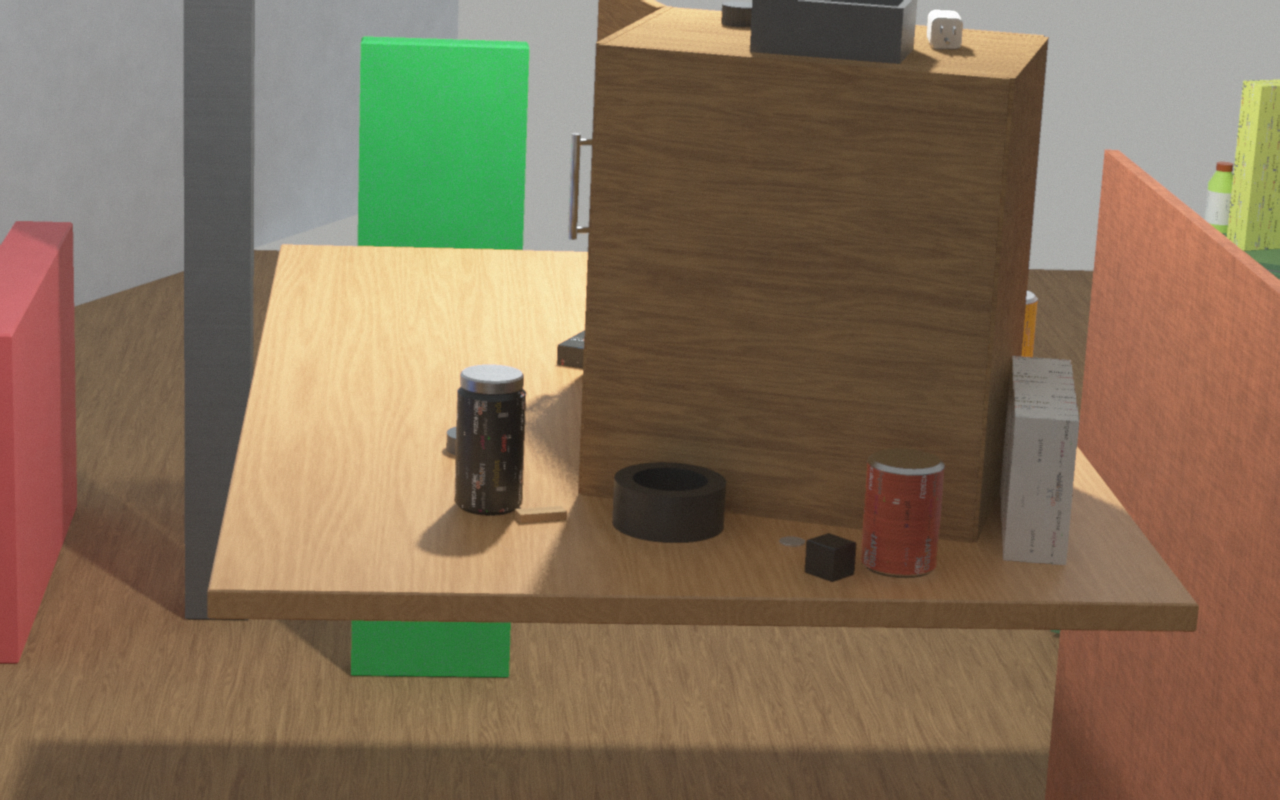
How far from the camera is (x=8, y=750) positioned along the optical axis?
4.26 metres

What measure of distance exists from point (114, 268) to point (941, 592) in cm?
466.6

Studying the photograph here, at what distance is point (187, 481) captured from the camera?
4750 mm

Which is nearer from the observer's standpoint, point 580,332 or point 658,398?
point 658,398

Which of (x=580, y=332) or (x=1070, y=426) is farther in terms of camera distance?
(x=580, y=332)

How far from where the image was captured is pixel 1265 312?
318.5 cm

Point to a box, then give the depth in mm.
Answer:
(1039,460), 2683 mm

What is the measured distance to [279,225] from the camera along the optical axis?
7.62 meters

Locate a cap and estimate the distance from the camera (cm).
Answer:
(736, 14), 286.8 cm

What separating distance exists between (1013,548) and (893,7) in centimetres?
54.1

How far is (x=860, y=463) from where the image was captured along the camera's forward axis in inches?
109.02

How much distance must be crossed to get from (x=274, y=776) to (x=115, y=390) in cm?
212.6

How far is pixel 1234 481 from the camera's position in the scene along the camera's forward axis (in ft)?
10.79

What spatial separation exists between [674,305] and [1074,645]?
1.48 meters

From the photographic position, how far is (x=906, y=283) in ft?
8.89

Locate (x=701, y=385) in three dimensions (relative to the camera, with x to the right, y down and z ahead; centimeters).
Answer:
(6.2, -1.5, 279.0)

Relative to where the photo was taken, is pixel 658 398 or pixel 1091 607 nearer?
pixel 1091 607

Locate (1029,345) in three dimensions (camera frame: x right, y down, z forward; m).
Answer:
(0.467, -0.065, 3.309)

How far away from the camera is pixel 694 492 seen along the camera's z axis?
2.73 meters
